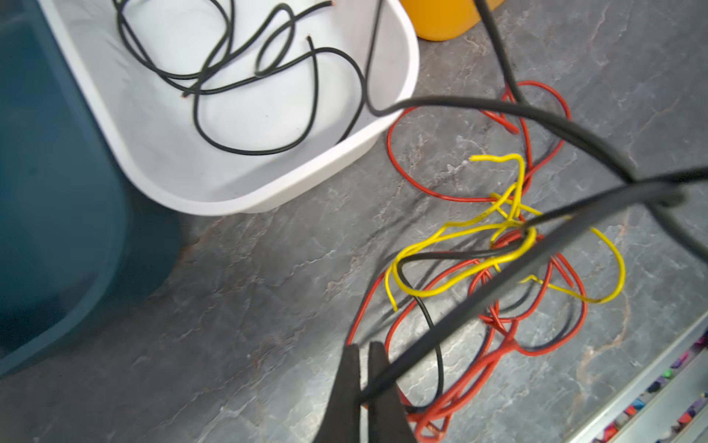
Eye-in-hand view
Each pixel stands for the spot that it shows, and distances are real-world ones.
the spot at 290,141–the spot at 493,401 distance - 23.1 cm
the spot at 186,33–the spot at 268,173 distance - 12.4 cm
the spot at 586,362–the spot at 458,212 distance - 14.1 cm
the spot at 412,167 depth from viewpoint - 19.7 cm
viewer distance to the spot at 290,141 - 18.9 cm
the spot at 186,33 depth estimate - 19.3 cm
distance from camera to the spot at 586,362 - 18.7 cm
